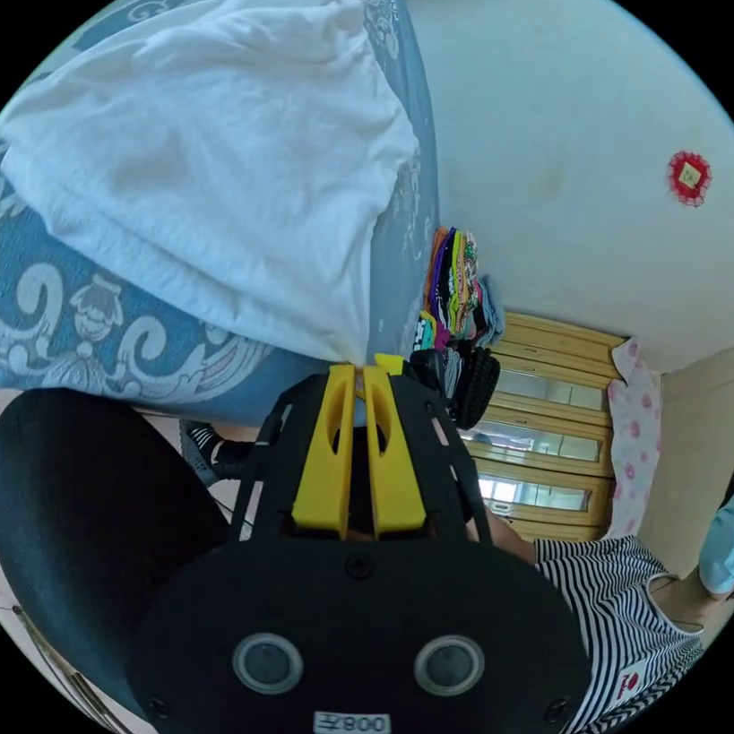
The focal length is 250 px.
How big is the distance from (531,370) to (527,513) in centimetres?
165.9

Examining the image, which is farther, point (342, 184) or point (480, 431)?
point (480, 431)

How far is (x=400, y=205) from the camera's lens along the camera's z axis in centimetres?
70.7

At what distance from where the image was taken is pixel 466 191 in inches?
57.15

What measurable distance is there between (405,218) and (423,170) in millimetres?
453

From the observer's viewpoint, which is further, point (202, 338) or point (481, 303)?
point (481, 303)

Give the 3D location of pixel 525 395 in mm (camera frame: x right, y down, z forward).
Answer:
(1832, 314, 2554)

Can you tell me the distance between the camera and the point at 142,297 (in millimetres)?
119

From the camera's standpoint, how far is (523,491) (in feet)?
7.622

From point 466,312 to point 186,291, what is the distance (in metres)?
1.598

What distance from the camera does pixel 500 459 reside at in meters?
2.504

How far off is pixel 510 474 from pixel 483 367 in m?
1.545

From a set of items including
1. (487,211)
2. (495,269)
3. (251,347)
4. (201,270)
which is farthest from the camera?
(495,269)

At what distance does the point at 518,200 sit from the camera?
1.361 m

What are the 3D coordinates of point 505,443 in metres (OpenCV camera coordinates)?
(1.589, 0.850, 2.530)

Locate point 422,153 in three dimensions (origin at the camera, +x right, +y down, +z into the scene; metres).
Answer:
(0.262, -0.979, 0.898)

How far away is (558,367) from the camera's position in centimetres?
244.6

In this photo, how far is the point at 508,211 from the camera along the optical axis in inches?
58.83

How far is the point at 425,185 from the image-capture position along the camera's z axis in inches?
41.73

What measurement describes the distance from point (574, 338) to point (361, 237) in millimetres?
3251

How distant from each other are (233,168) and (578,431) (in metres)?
3.435

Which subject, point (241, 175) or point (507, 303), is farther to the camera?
point (507, 303)

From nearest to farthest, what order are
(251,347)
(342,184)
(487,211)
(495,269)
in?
(251,347), (342,184), (487,211), (495,269)
